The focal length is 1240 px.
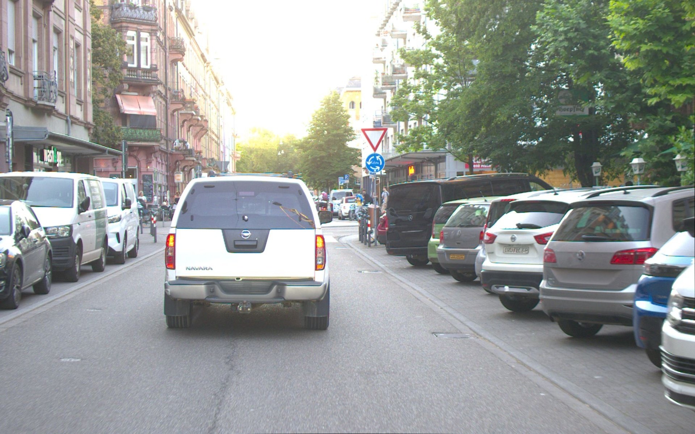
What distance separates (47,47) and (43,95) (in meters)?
3.32

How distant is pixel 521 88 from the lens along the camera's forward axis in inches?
1401

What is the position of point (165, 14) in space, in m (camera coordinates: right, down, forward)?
(-10.35, -11.35, 71.48)

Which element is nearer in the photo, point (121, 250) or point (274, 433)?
point (274, 433)

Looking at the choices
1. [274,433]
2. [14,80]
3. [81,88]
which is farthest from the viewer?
[81,88]

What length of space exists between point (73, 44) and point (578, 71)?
1782 cm

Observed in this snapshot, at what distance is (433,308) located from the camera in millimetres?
17452

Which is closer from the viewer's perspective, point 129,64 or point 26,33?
point 26,33

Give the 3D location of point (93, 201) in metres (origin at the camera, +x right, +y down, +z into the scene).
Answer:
(-4.50, -0.20, 22.19)

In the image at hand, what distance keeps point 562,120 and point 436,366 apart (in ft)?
88.4

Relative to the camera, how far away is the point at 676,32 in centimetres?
2533

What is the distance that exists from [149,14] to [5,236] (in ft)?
183

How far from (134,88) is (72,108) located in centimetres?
2790

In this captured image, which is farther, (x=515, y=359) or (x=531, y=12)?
(x=531, y=12)

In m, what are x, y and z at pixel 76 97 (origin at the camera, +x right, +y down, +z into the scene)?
(-9.37, -4.01, 43.28)

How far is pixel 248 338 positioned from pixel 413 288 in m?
7.70

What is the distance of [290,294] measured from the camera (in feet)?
42.7

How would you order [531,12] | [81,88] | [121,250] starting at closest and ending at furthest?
1. [121,250]
2. [531,12]
3. [81,88]

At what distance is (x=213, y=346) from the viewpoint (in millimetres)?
12856

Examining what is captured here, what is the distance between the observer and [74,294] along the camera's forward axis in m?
19.0

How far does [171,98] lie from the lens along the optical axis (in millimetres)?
78195

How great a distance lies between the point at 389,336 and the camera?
1394 centimetres

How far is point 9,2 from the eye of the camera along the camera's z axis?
32999 mm
